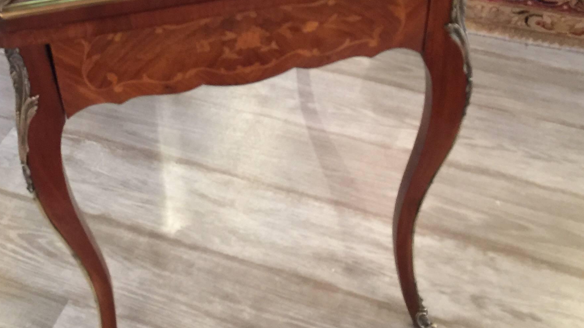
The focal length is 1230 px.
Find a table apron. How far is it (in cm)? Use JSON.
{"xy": [238, 44], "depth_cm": 137.4}
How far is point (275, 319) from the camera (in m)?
1.74
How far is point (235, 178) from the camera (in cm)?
195.6
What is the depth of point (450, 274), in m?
1.79
